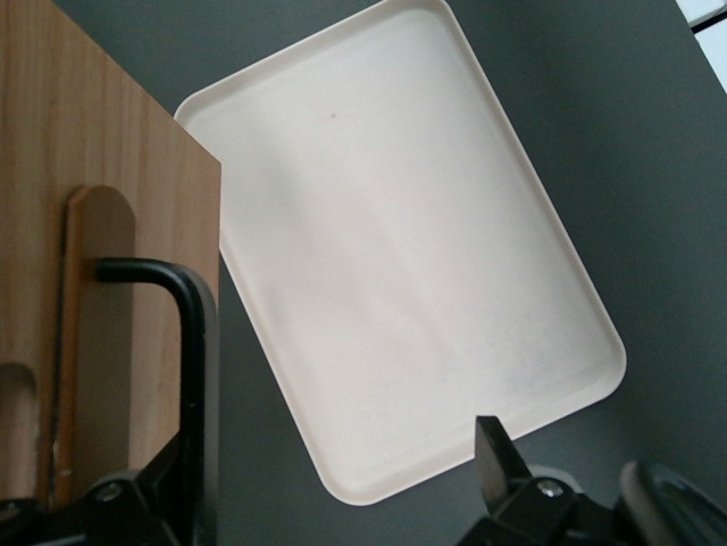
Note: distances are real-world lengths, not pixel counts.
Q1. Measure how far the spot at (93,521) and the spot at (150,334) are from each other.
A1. approx 8.8 centimetres

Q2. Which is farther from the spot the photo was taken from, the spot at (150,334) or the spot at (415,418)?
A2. The spot at (415,418) is farther.

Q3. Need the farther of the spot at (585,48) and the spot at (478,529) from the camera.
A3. That would be the spot at (585,48).

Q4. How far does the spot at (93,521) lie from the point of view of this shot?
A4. Roughly 9.0 centimetres.

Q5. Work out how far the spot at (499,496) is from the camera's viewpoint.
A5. Close to 11.0 centimetres.

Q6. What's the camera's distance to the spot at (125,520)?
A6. The depth is 8.9 centimetres.

